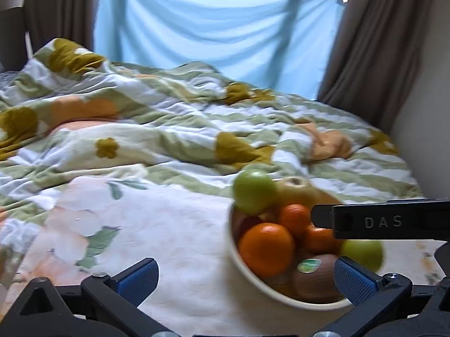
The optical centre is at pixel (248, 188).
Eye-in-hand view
Measured from the camera, what are the coordinates of the green apple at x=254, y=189 along x right, y down, z forward? Please use centimetres.
0.9, -0.9, 29.6
